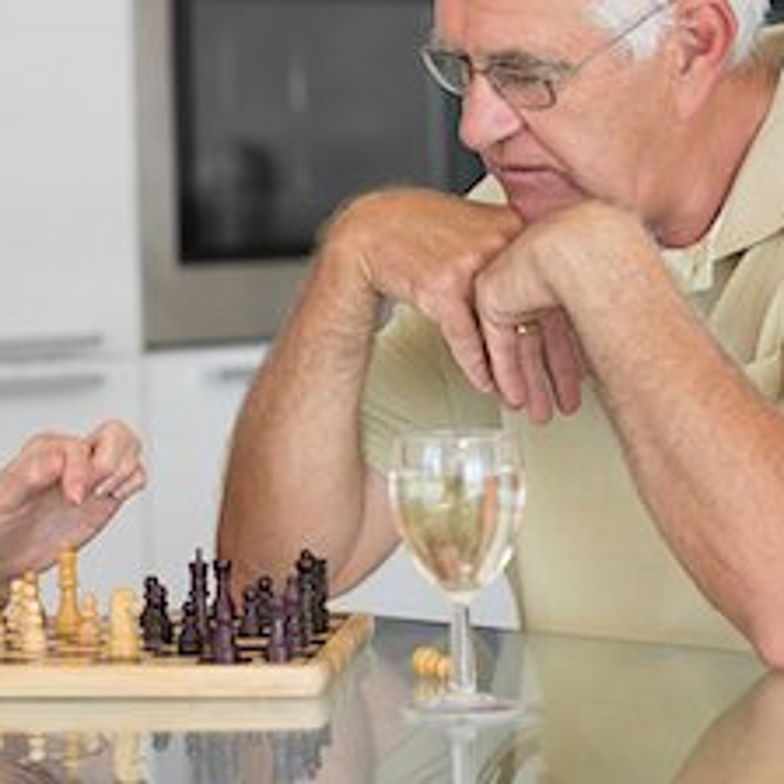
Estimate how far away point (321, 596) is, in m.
2.246
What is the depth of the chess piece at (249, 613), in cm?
215.5
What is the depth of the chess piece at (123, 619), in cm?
211.9
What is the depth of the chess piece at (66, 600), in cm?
221.9
